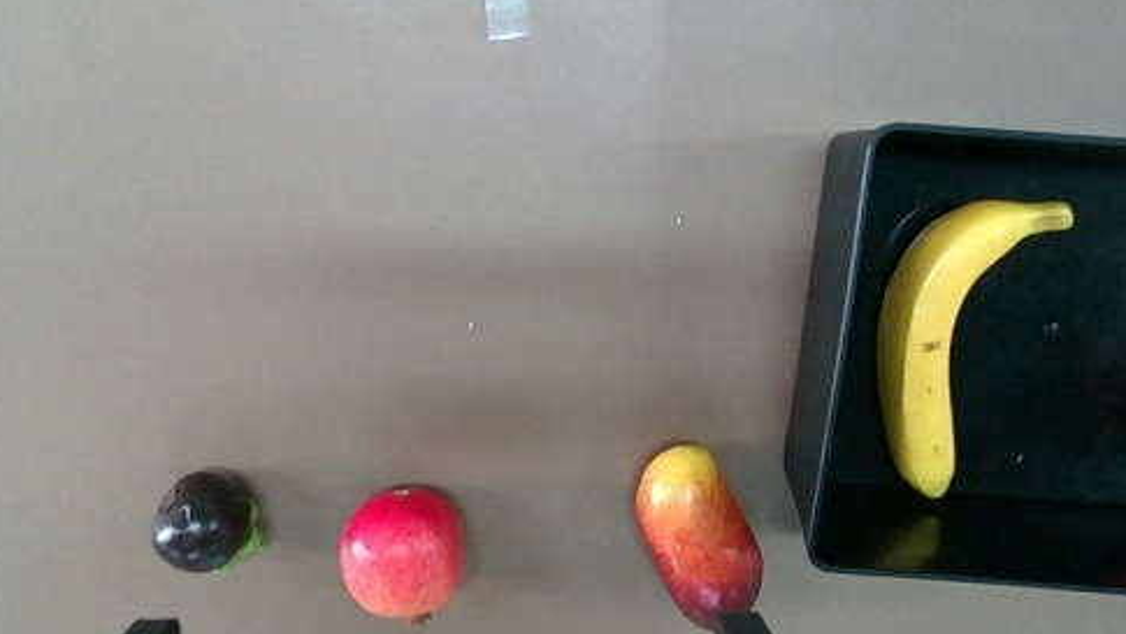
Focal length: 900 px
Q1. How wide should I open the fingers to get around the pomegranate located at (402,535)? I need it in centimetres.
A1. 7.5 centimeters

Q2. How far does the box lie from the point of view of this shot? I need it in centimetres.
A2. 57.4 centimeters

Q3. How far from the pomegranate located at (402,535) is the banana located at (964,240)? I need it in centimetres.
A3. 36.7 centimeters

